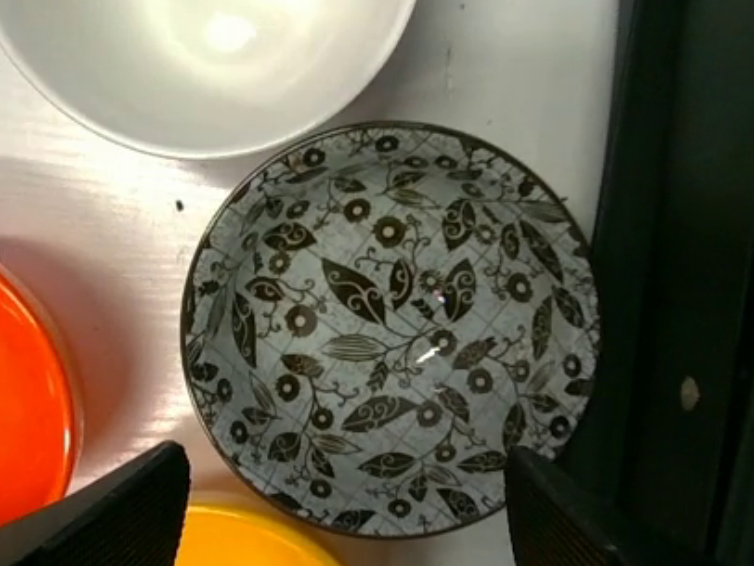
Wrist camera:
distance from fingertips to the grey leaf-patterned bowl at (389, 310):
105 mm.
